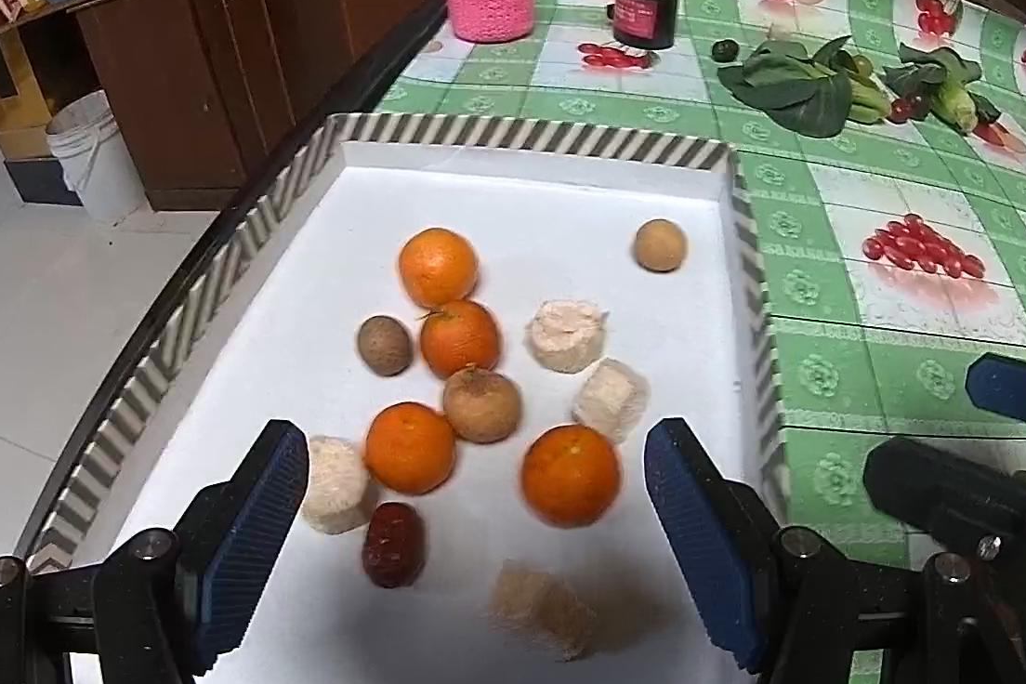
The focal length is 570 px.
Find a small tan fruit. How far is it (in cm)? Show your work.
Location: (480, 403)
Opposite edges: (442, 397), (520, 414)
Apparent span = sqrt((520 - 442)**2 + (414 - 397)**2) = 80 px
Physical span ~ 2.7 cm
Distance from the camera = focal length * physical span / apparent span = 570 * 2.7 / 80 = 19.2 cm
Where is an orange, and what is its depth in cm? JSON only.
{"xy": [572, 470], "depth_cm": 16.4}
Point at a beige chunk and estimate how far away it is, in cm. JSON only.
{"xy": [531, 604], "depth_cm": 13.5}
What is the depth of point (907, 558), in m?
0.145
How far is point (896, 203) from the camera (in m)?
0.289
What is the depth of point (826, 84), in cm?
34.4
